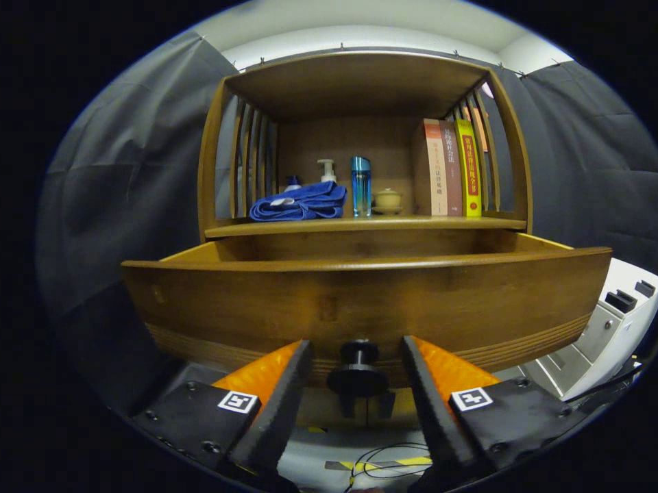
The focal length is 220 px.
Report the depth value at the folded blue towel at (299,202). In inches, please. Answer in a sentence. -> The camera sees the folded blue towel at (299,202) at a depth of 17.3 in.
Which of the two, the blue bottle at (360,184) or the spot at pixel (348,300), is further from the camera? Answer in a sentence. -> Of the blue bottle at (360,184) and the spot at pixel (348,300), the one with the larger depth is the blue bottle at (360,184).
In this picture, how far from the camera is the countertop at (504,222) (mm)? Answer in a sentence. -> The countertop at (504,222) is at a depth of 272 mm.
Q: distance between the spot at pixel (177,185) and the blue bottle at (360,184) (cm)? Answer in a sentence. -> From the spot at pixel (177,185) to the blue bottle at (360,184) it is 72.9 cm.
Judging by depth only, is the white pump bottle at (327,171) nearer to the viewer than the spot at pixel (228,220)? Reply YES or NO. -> NO
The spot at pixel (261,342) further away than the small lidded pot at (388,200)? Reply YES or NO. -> NO
